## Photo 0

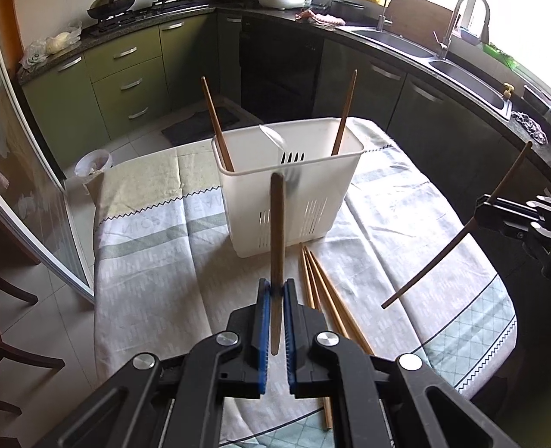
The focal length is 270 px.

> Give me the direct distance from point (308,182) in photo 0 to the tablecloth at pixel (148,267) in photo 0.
23.7 centimetres
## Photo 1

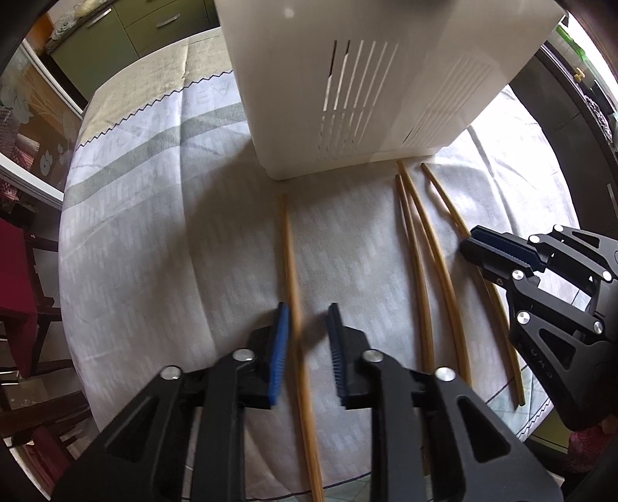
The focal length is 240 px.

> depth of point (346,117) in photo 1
9.2 centimetres
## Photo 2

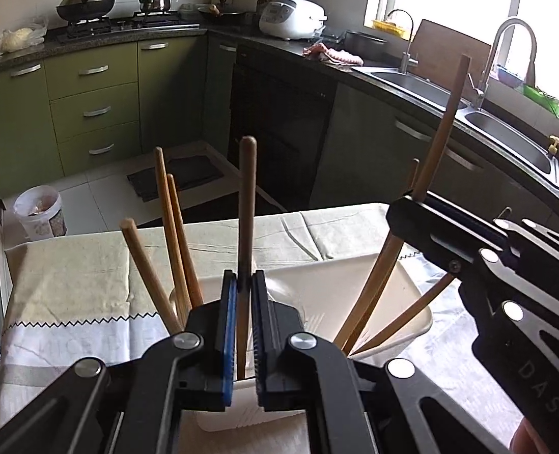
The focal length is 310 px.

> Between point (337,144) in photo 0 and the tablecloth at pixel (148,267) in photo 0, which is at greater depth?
the tablecloth at pixel (148,267) in photo 0
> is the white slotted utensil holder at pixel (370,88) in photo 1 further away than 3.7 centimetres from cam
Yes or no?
yes
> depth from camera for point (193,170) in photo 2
170.1 centimetres
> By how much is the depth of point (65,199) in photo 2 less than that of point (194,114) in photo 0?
39.1 centimetres
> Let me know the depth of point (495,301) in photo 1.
13.2 centimetres
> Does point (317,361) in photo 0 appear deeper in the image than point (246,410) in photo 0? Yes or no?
no
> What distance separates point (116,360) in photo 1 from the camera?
11.6 centimetres
